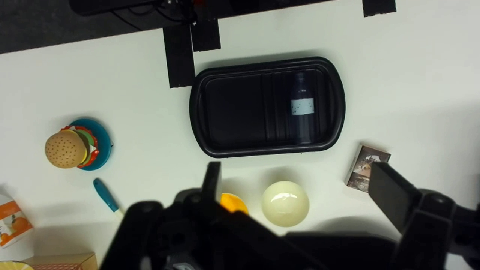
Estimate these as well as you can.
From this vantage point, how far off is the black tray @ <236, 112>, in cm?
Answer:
About 49.3 cm.
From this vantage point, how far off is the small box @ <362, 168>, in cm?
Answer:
About 46.4 cm.
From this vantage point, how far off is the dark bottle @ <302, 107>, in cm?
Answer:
About 44.1 cm.
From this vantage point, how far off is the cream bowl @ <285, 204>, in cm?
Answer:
About 48.4 cm.
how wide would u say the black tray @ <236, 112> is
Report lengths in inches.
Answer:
6.1 in
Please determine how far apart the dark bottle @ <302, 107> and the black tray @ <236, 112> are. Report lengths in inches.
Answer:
Best guess: 4.7 in.
